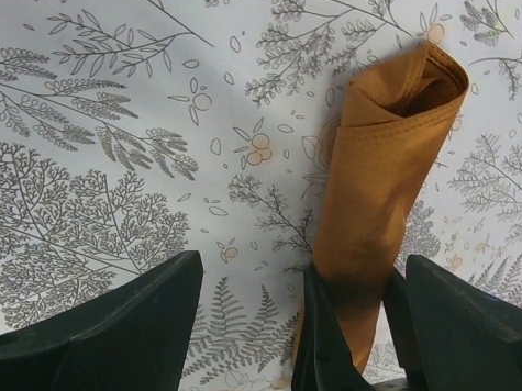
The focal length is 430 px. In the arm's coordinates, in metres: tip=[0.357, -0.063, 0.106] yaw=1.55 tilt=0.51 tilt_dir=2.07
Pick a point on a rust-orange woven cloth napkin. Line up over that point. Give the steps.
Rust-orange woven cloth napkin: at (403, 102)
Going straight down, the gripper lands at: (225, 151)
Error right in the image: about 0.091 m
Error up in the image: about 0.017 m
Image right, in the arm's axes = (cos(yaw), sin(yaw)) = (cos(1.55), sin(1.55)) = (0.021, 1.000)
Image up, in the arm's axes = (-sin(yaw), cos(yaw)) = (-1.000, 0.021)
Move = error right * image right + error up * image up = 0.091 * (0.021, 1.000) + 0.017 * (-1.000, 0.021) = (-0.015, 0.091) m
Target = tip + move = (0.357, -0.063) + (-0.015, 0.091) = (0.342, 0.028) m
Distance to move = sqrt((-0.015)^2 + 0.091^2) = 0.092 m
Lined up already (within 0.02 m)? 0.092 >= 0.02, so no
